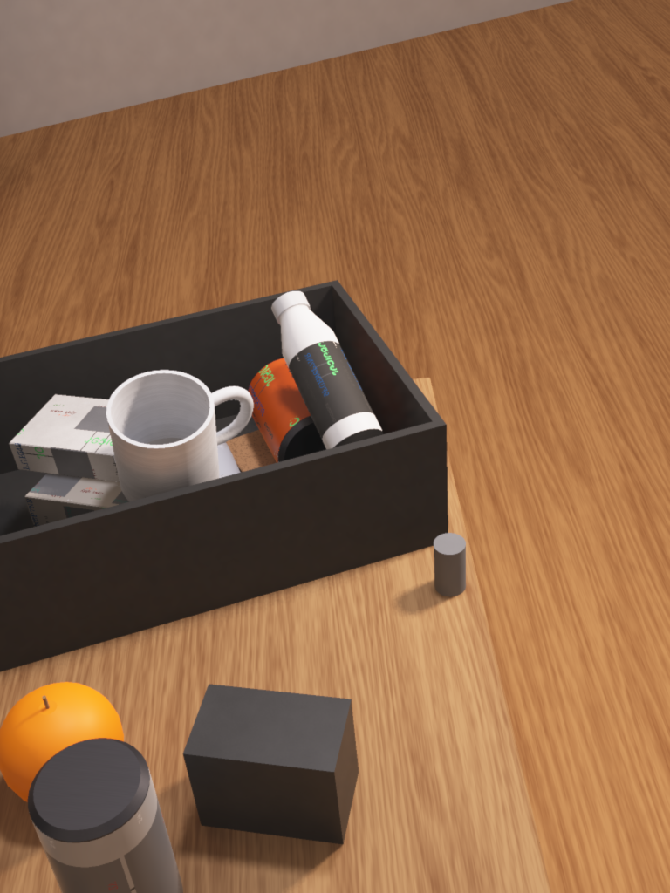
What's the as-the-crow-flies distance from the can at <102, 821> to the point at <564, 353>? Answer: Roughly 71.9 inches
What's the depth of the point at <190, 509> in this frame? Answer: Roughly 31.0 inches
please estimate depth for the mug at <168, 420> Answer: Roughly 33.4 inches
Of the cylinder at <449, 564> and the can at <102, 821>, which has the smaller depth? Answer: The can
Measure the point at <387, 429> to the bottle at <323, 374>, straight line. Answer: Roughly 5.2 inches
